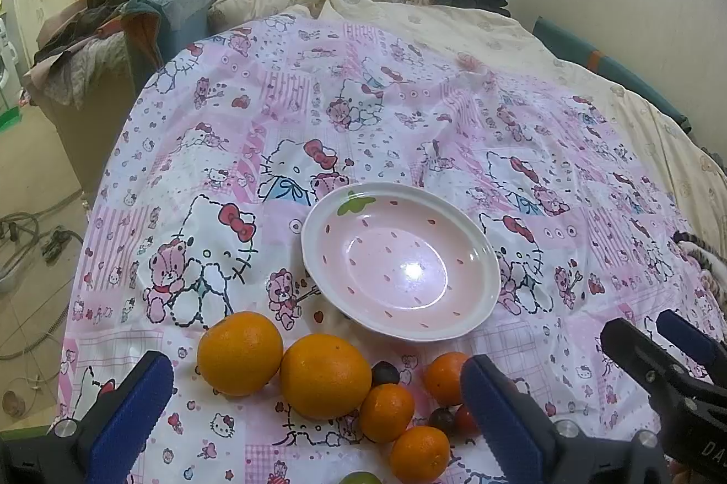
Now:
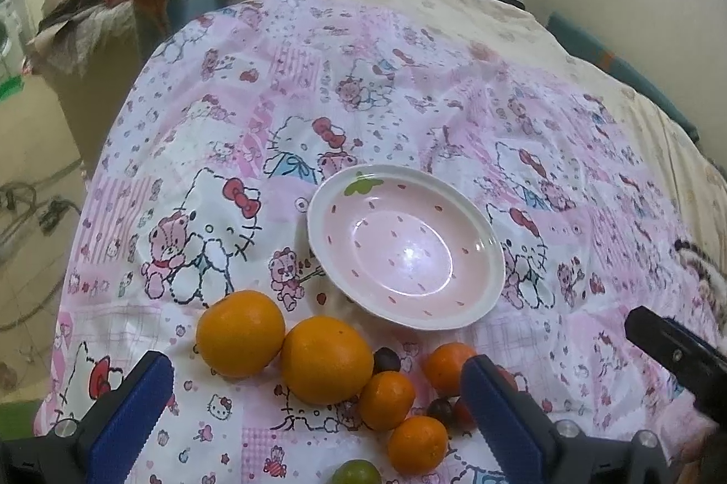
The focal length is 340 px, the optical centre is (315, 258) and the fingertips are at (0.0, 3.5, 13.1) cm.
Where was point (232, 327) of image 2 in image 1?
[231, 347]
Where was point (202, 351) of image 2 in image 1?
[203, 372]
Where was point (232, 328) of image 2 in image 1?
[232, 348]
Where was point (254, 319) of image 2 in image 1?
[252, 339]
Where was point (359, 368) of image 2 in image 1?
[357, 381]
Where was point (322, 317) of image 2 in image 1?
[320, 335]
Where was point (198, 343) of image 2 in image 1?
[200, 364]
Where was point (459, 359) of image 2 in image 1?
[458, 367]
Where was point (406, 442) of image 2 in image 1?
[407, 452]
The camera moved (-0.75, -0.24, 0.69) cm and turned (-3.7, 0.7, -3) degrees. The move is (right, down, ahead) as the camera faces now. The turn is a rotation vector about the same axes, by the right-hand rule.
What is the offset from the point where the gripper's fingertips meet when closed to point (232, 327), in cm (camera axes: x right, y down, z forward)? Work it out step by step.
In image 1: (231, 347)
Lens distortion: small
Corrected for the turn = (231, 347) rotated by (3.7, -0.7, 3) degrees = (224, 320)
Disparity in x = 224 - 232 = -8 px, too small to triangulate
Estimated depth ≈ 20.5 cm
Right of the camera ≈ -5.2 cm
Down from the camera ≈ 4.3 cm
Offset = (right, down, depth) - fingertips = (-5.2, 4.3, 20.5) - (0.0, 3.5, 13.1) = (-5.2, 0.8, 7.4) cm
Between the fingers? no
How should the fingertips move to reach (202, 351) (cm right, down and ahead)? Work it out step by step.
In image 1: (203, 372)
Lens distortion: too large to triangulate
Estimated depth ≈ 20.4 cm
Right of the camera ≈ -7.3 cm
Down from the camera ≈ 6.0 cm
Offset = (right, down, depth) - fingertips = (-7.3, 6.0, 20.4) - (0.0, 3.5, 13.1) = (-7.3, 2.5, 7.3) cm
Between the fingers? no
